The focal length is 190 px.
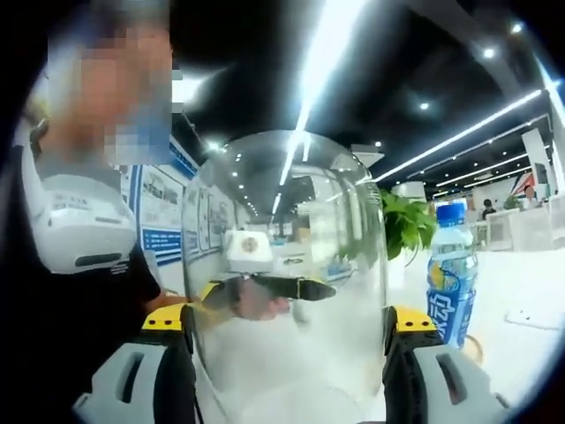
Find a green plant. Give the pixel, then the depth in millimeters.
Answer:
(408, 221), 416 millimeters

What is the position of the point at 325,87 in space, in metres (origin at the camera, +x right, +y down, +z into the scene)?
(0.482, -1.796, 2.071)

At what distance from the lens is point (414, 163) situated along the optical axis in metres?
3.935

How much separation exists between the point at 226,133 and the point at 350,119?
7.256 ft

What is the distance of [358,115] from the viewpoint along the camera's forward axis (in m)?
2.607

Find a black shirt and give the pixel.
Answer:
[79,292]

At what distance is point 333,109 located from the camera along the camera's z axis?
2.521 metres

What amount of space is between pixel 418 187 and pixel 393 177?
118.6 cm

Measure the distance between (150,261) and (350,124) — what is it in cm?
342.7

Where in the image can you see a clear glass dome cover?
[291, 203]

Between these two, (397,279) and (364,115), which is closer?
(397,279)

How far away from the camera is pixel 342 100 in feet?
7.581

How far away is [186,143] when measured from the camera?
2.737m

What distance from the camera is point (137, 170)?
56.05 inches

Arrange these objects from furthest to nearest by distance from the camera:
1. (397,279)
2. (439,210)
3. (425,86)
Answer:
(425,86)
(397,279)
(439,210)

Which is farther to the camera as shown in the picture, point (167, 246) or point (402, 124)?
point (402, 124)

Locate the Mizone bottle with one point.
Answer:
[452,274]

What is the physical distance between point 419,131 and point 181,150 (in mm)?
4388

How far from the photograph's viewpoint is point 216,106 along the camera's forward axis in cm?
228.7

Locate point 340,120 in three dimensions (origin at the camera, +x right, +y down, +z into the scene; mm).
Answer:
(855, -1660, 2796)

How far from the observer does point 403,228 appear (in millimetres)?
429
